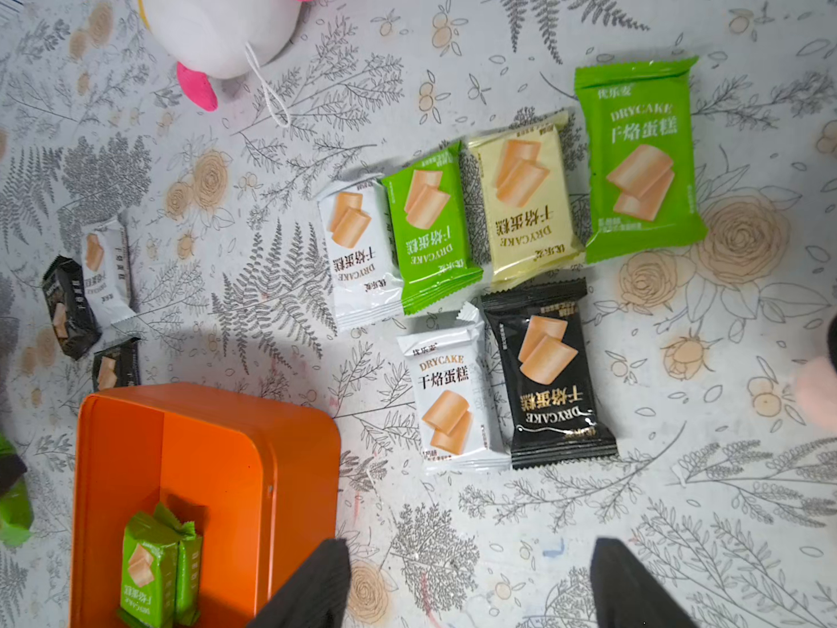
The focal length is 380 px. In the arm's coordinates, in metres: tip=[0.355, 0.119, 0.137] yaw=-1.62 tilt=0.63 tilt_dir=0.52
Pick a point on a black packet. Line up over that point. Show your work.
Black packet: pixel (561, 432)
Spot straight below the gripper: (550, 458)
Gap right in the picture ≈ 0.006 m
Gap up in the picture ≈ 0.013 m
Picture right, in the arm's axes = (cos(yaw), sin(yaw)) = (cos(-1.62), sin(-1.62)) = (-0.049, -0.999)
Picture up, in the arm's axes = (-sin(yaw), cos(yaw)) = (0.999, -0.049)
Move = gap right × picture right + gap up × picture up = 0.006 × (-0.049, -0.999) + 0.013 × (0.999, -0.049) = (0.013, -0.007) m
Goal = tip + move = (0.355, 0.119) + (0.013, -0.007) = (0.368, 0.112) m
Length of the move = √(0.013² + (-0.007)²) = 0.015 m
Lined up before moving (within 0.02 m)? 0.015 < 0.02, so yes
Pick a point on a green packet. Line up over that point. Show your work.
Green packet: pixel (633, 96)
Spot straight below the gripper: (550, 458)
Gap right in the picture ≈ 0.041 m
Gap up in the picture ≈ 0.160 m
Picture right, in the arm's axes = (cos(yaw), sin(yaw)) = (cos(-1.62), sin(-1.62)) = (-0.049, -0.999)
Picture up, in the arm's axes = (-sin(yaw), cos(yaw)) = (0.999, -0.049)
Move = gap right × picture right + gap up × picture up = 0.041 × (-0.049, -0.999) + 0.160 × (0.999, -0.049) = (0.158, -0.049) m
Goal = tip + move = (0.355, 0.119) + (0.158, -0.049) = (0.513, 0.070) m
Length of the move = √(0.158² + (-0.049)²) = 0.165 m
Lined up before moving (within 0.02 m)? 0.165 ≥ 0.02, so no
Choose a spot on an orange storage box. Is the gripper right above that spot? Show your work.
Orange storage box: pixel (237, 458)
Spot straight below the gripper: (550, 458)
Gap right in the picture ≈ -0.238 m
Gap up in the picture ≈ -0.024 m
Picture right, in the arm's axes = (cos(yaw), sin(yaw)) = (cos(-1.62), sin(-1.62)) = (-0.049, -0.999)
Picture up, in the arm's axes = (-sin(yaw), cos(yaw)) = (0.999, -0.049)
Move = gap right × picture right + gap up × picture up = -0.238 × (-0.049, -0.999) + (-0.024) × (0.999, -0.049) = (-0.012, 0.239) m
Goal = tip + move = (0.355, 0.119) + (-0.012, 0.239) = (0.343, 0.358) m
Length of the move = √((-0.012)² + 0.239²) = 0.239 m
Lined up (within 0.02 m)? 0.239 ≥ 0.02, so no
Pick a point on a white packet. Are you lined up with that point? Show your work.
White packet: pixel (367, 280)
Spot straight below the gripper: (550, 458)
Gap right in the picture ≈ -0.110 m
Gap up in the picture ≈ 0.092 m
Picture right, in the arm's axes = (cos(yaw), sin(yaw)) = (cos(-1.62), sin(-1.62)) = (-0.049, -0.999)
Picture up, in the arm's axes = (-sin(yaw), cos(yaw)) = (0.999, -0.049)
Move = gap right × picture right + gap up × picture up = -0.110 × (-0.049, -0.999) + 0.092 × (0.999, -0.049) = (0.097, 0.105) m
Goal = tip + move = (0.355, 0.119) + (0.097, 0.105) = (0.452, 0.224) m
Length of the move = √(0.097² + 0.105²) = 0.143 m
Lined up (within 0.02 m)? 0.143 ≥ 0.02, so no
